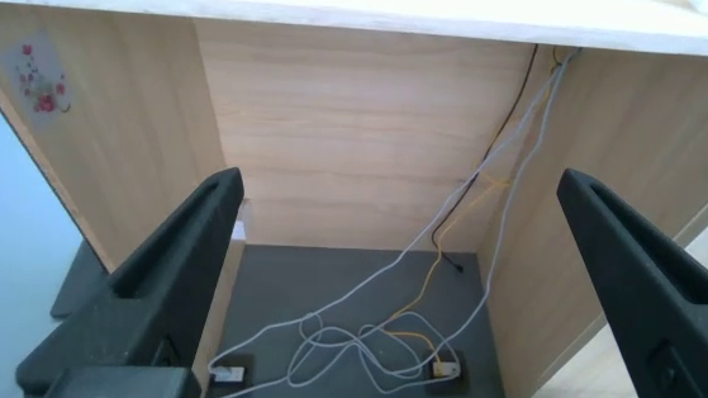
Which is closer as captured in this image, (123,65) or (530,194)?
(123,65)

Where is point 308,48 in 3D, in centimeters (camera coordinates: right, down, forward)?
(-9.1, -30.6, 86.7)

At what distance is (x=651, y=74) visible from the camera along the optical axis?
610mm

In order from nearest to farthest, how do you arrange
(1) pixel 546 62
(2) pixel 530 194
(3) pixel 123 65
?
(3) pixel 123 65, (1) pixel 546 62, (2) pixel 530 194

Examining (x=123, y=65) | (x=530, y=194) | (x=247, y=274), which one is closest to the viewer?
(x=123, y=65)

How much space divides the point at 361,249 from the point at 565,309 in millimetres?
661

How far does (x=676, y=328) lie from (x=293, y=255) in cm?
127.8

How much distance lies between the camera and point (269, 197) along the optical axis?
1187 millimetres

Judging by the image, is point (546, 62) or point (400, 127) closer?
point (546, 62)

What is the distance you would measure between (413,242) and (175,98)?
810 mm

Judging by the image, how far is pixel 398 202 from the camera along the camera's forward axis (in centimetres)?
119.2

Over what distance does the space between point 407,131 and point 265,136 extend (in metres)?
0.343

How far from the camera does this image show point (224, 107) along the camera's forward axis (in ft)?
3.200

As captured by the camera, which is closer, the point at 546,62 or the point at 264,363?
the point at 546,62

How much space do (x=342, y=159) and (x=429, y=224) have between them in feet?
1.181

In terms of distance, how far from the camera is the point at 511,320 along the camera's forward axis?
3.493 feet

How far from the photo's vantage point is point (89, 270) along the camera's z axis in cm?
120.0

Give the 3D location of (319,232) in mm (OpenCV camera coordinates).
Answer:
(-101, 104, 1298)

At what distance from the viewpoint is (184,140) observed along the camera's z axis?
2.645 feet

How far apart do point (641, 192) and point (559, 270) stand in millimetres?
275

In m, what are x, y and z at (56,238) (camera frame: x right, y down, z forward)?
(-0.819, 0.110, 1.206)

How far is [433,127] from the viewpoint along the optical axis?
100.0cm

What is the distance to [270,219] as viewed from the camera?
1262 millimetres
